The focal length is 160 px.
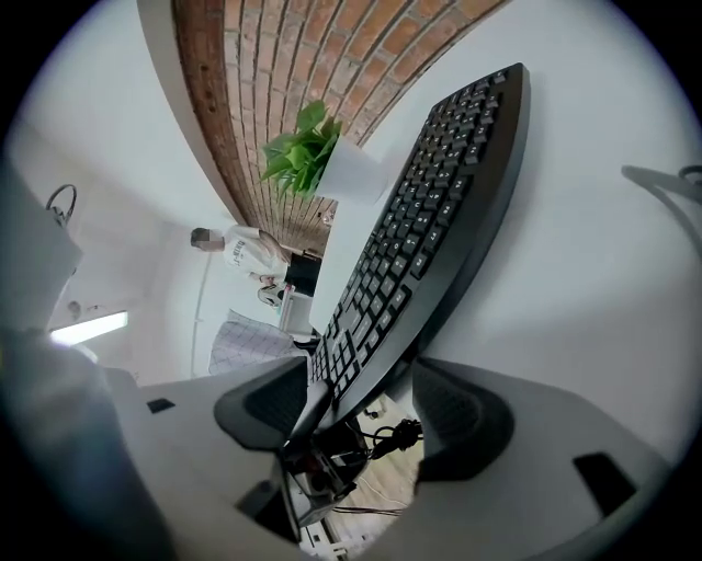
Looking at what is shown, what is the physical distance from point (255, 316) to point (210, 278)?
1028mm

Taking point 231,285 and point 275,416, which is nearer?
point 275,416

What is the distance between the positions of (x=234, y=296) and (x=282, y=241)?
128.0cm

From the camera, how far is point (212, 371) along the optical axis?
0.620 m

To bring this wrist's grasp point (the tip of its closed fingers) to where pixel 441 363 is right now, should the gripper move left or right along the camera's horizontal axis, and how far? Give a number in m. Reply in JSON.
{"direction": "right", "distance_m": 0.048}

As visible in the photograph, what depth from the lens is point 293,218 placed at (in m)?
1.493

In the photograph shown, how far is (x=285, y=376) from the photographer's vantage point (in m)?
0.067

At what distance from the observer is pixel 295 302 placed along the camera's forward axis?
9.444 feet

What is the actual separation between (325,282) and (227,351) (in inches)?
29.25

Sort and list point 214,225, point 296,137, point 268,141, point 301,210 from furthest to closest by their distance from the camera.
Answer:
point 214,225 → point 301,210 → point 268,141 → point 296,137

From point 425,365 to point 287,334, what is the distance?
1.091 metres

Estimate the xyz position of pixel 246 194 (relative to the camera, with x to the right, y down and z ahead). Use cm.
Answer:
(-88.9, -69.1, 111.1)

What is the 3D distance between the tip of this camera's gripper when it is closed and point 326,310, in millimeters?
252

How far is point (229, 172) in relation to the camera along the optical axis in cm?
81.2

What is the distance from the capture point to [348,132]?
1.557ft

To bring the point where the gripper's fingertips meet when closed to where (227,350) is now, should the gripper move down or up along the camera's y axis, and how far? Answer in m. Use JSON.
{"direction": "down", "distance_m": 0.315}

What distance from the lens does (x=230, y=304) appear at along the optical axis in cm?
242.3

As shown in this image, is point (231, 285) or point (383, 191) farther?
point (231, 285)

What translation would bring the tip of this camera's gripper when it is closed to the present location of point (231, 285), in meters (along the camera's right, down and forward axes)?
(-2.123, 0.053, 2.347)

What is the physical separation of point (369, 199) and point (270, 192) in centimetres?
111.8

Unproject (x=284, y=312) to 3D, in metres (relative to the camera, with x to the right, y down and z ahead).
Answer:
(-1.181, 0.558, 2.589)

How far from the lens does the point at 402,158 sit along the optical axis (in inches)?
9.35

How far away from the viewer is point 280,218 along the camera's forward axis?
1553mm

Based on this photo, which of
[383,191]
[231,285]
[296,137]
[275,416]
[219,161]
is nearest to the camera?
[275,416]

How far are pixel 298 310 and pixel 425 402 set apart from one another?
3.076m

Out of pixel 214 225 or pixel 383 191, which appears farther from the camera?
pixel 214 225

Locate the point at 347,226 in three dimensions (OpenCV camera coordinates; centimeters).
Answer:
(-2.0, -12.7, 38.2)
